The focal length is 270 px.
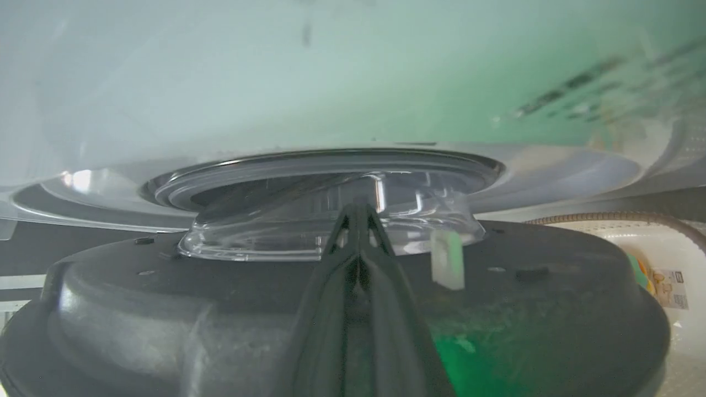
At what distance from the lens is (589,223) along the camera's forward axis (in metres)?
0.343

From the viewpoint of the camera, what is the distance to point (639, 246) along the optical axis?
38.9cm
